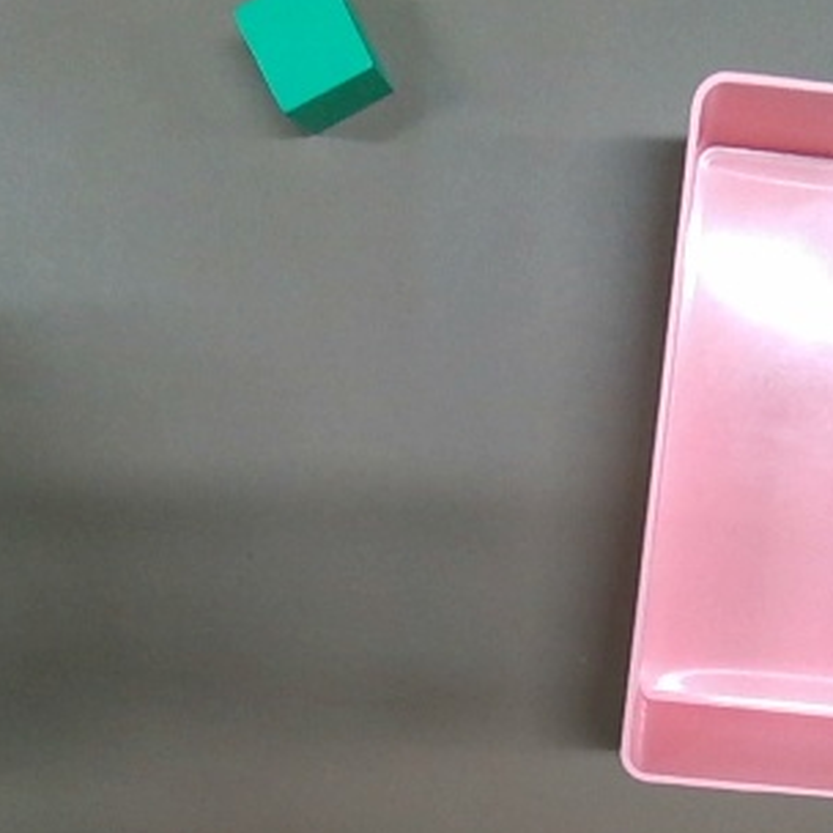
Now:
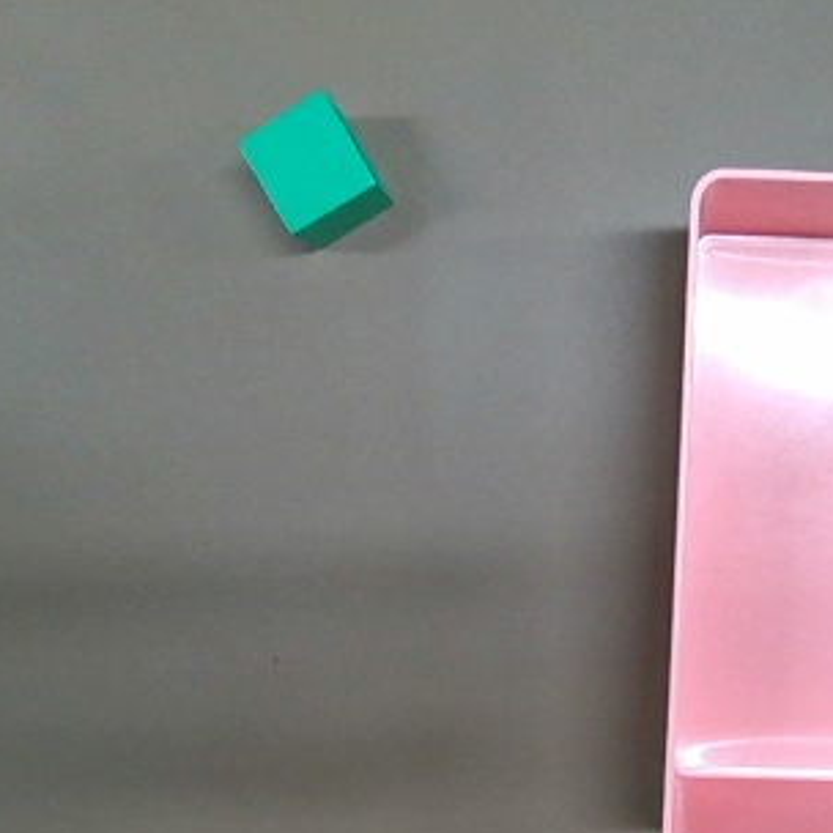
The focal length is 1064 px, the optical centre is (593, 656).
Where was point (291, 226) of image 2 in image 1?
[285, 106]
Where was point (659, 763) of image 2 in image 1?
[622, 683]
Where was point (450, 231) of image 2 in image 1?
[449, 124]
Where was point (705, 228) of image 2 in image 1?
[707, 139]
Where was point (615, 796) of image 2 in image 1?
[576, 712]
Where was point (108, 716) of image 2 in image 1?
[77, 600]
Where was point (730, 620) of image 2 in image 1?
[707, 546]
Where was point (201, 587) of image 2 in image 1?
[177, 475]
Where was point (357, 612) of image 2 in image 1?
[333, 511]
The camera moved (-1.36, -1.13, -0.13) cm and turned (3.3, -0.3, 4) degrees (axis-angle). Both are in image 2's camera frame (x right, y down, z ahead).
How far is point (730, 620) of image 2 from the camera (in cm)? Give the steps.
In image 1: (707, 546)
Lens distortion: small
With the camera's turn undone = (707, 546) rotated by (-3.3, 0.3, -4) degrees = (706, 600)
Parallax in x = 706 - 730 = -24 px
Pixels from centre = 706 - 593 = 113 px
Depth = (focal length * move right - pixels from centre * move ahead) / parallax = (1064 * (-1.36) - 113 * (-0.13)) / (-24) = (-1447.04 - (-14.69)) / (-24) = -1432.35 / (-24) = 59.7 cm
